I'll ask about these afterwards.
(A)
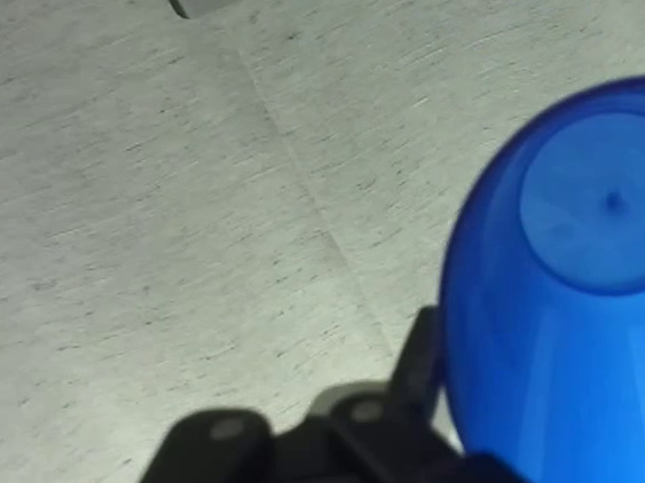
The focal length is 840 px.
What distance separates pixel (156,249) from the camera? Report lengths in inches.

41.2

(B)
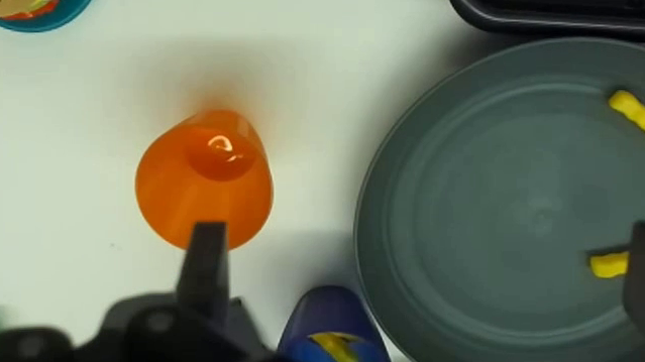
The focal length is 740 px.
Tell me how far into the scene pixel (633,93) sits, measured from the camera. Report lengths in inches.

18.4

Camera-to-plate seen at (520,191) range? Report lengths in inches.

19.5

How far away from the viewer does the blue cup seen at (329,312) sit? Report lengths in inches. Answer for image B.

19.2

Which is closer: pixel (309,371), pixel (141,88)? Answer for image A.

pixel (141,88)

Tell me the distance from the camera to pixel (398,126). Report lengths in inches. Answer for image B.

17.6

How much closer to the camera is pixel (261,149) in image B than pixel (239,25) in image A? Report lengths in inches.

19.4

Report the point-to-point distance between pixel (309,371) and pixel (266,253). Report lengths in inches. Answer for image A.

7.3

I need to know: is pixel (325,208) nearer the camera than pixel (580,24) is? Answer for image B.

No.

